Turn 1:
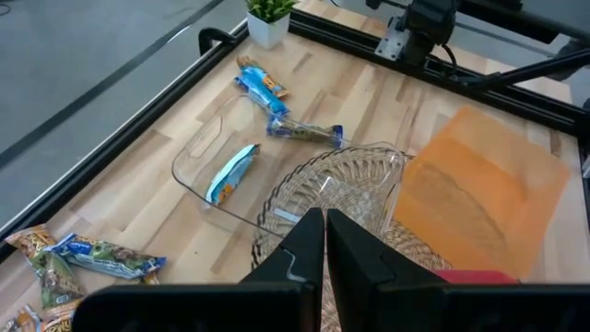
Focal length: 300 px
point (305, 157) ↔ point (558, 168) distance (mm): 407
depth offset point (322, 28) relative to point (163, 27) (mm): -1336
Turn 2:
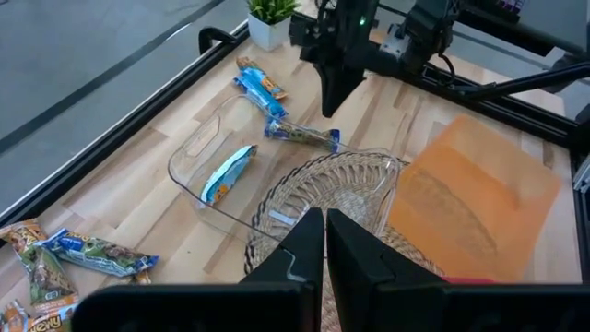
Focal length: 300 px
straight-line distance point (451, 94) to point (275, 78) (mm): 378
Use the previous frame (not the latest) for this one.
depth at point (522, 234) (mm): 447
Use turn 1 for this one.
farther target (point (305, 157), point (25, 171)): point (25, 171)
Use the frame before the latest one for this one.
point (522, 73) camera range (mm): 560
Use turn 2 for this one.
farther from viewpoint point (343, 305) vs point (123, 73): point (123, 73)
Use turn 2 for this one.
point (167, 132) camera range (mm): 499
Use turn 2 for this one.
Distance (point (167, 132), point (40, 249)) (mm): 233
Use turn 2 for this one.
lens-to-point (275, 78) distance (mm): 610
